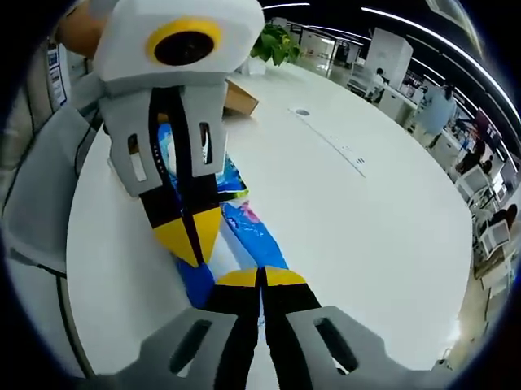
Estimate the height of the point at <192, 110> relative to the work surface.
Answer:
Approx. 151 mm
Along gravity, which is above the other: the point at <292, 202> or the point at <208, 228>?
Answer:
The point at <208, 228>
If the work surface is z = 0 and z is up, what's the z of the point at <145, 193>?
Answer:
Approx. 124 mm
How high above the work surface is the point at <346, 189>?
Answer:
Approx. 0 mm
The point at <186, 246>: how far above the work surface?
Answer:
Approx. 88 mm
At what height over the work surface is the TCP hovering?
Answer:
Approx. 61 mm
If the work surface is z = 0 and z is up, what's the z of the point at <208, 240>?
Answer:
Approx. 82 mm
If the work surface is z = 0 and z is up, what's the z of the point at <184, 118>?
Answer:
Approx. 147 mm
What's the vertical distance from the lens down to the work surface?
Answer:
Approx. 193 mm
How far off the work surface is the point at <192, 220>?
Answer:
Approx. 98 mm
